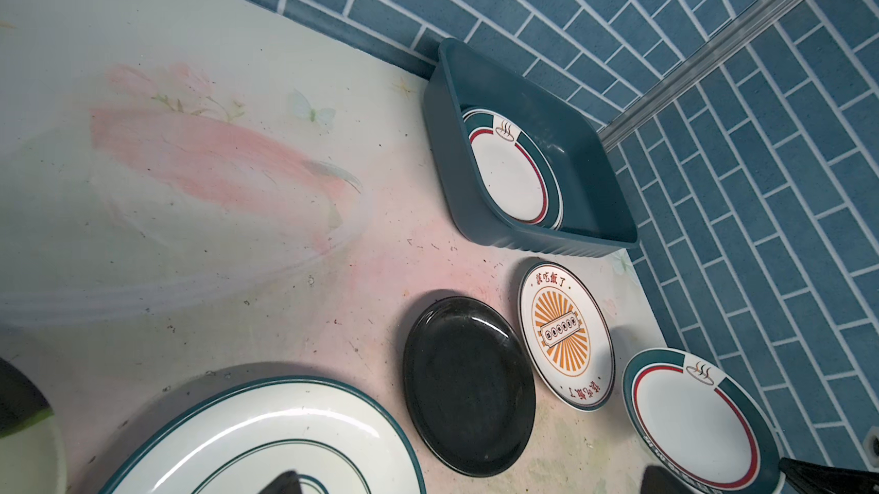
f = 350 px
Input: I need the approach-axis distance from the fingertips to the black plate at pixel [468, 367].
Output: approximately 0.199 m
Input: From the tips of the fingers, how far forward along the approach axis is the lettered plate at pixel [306, 425]?
Output: approximately 0.106 m
Input: Which way is the lettered plate at pixel [306, 425] from the gripper, left or right?
Output: left
